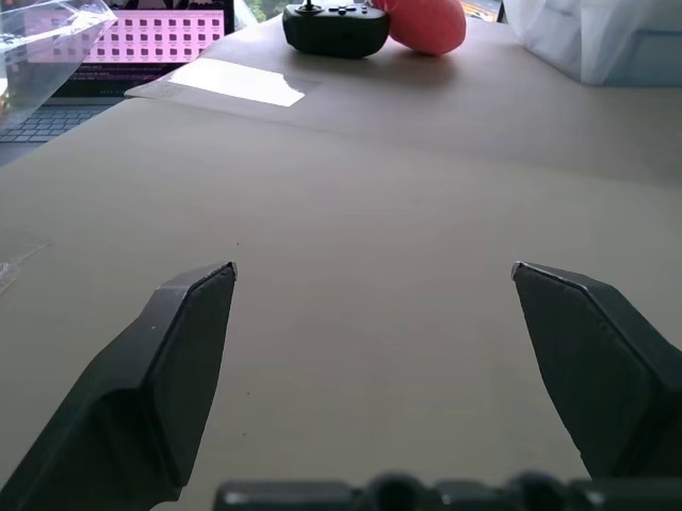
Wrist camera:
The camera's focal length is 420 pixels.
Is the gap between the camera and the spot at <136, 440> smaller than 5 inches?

Yes

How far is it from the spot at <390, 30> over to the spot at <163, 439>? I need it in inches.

17.5

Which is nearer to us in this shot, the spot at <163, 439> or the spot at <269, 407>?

spot at <163, 439>

